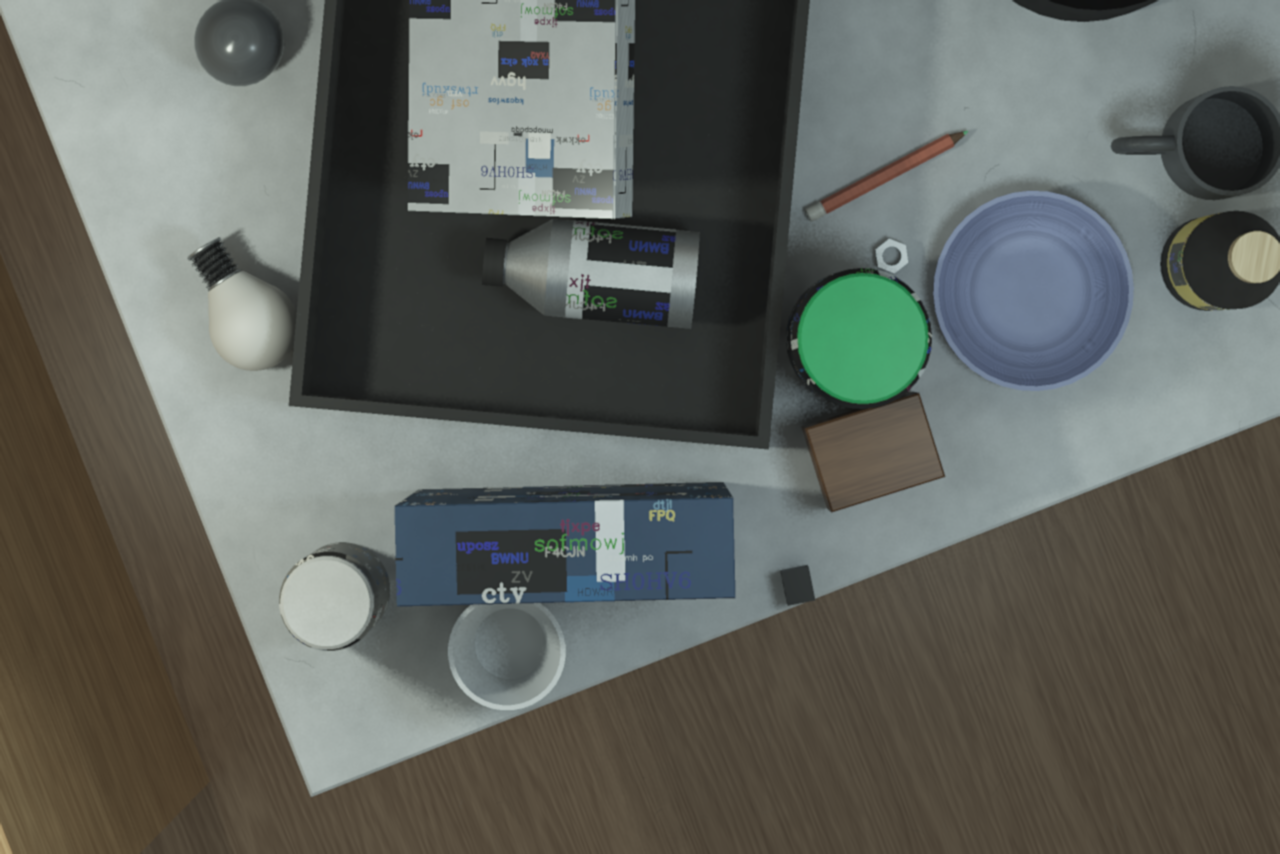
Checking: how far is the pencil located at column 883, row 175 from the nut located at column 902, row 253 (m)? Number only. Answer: 0.05
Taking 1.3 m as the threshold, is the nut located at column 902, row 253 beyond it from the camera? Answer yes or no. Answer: Yes
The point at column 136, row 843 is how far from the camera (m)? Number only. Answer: 3.11
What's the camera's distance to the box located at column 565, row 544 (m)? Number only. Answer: 2.56
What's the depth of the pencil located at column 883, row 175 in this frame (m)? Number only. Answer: 2.84
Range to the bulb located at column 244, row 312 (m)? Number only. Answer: 2.80
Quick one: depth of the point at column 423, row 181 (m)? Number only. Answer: 2.77
